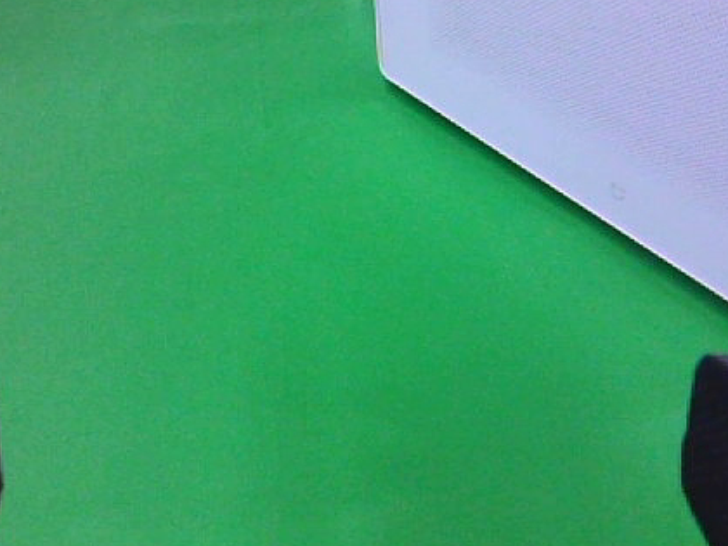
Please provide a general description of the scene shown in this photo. A plain green surface fills most of the view. A white, flat-looking panel with a rounded corner and a finely textured area extends in from the upper right. A dark shape, probably part of the gripper, appears at the lower right edge.
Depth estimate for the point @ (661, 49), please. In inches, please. Its depth is about 14.3 inches.
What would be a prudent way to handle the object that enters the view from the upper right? Approach it slowly and make gentle contact along its edge, as most of it may lie out of view.
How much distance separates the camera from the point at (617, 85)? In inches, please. Roughly 15.5 inches.
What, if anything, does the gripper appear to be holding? Nothing that is visible.
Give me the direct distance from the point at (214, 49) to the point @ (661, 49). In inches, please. 13.2 inches
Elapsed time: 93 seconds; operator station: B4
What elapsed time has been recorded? 93 seconds
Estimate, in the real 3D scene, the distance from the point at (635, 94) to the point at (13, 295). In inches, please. Approximately 13.4 inches.
